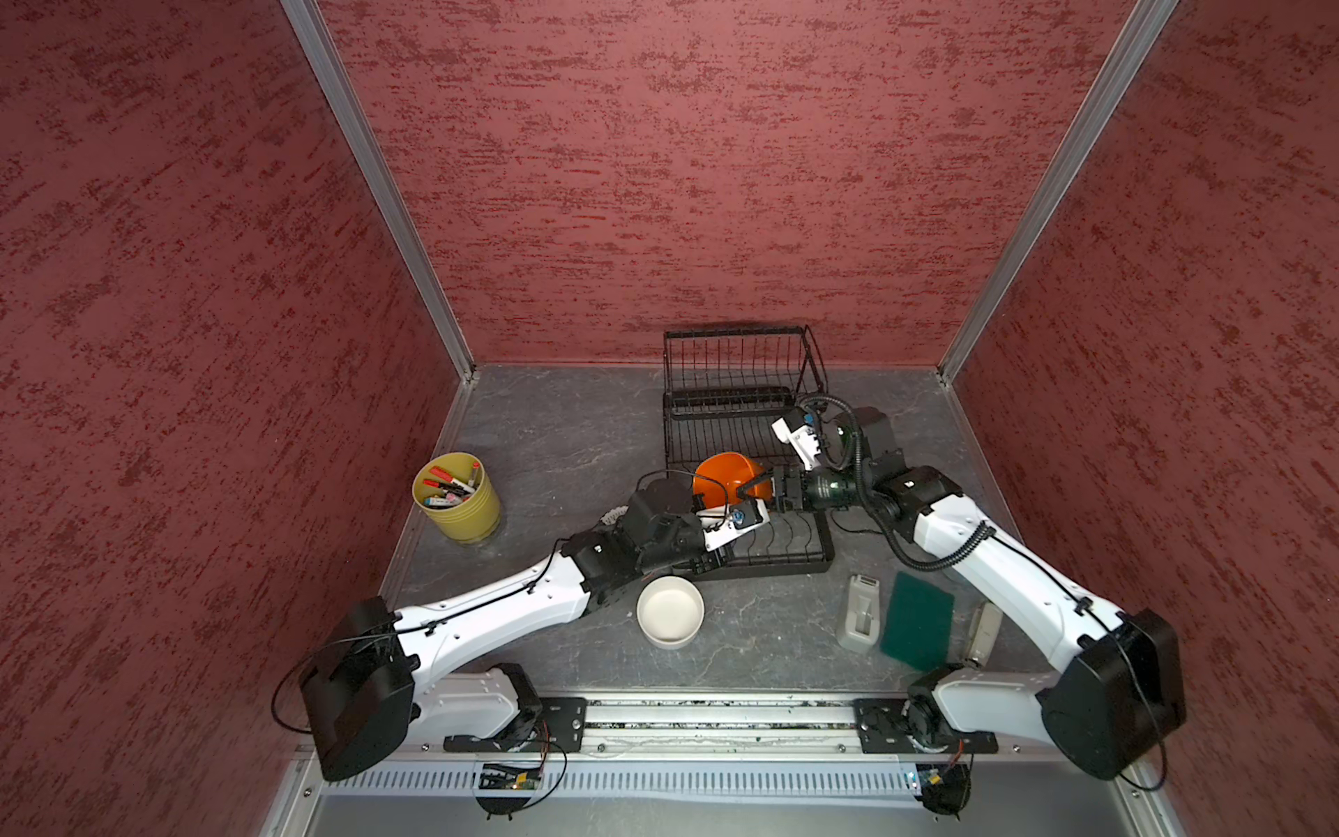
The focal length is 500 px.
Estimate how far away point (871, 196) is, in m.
0.94
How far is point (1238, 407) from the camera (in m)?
0.62
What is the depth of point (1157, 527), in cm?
72.4
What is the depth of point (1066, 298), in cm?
90.3
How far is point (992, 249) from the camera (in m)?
1.03
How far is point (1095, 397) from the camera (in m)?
0.83
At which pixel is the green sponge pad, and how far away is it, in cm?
(918, 626), 85.2 cm
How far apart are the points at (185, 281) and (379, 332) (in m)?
0.36
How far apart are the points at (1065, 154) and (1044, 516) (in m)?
0.64
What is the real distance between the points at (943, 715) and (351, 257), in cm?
112.0
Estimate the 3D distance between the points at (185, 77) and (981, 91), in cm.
107.2
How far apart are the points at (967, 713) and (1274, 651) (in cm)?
34.7
